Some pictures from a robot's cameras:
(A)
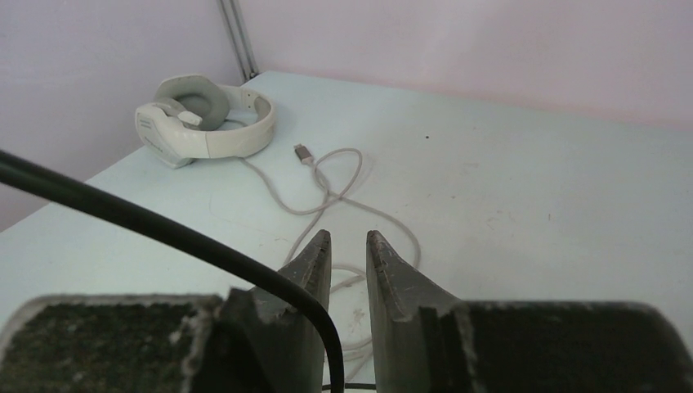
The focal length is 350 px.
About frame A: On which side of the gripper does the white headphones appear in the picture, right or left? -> left
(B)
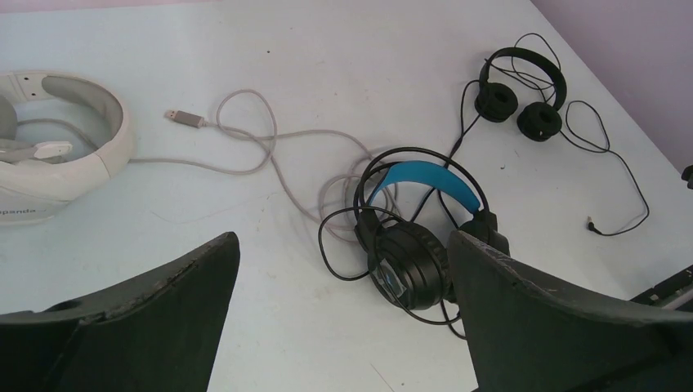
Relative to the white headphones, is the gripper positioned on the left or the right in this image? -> right
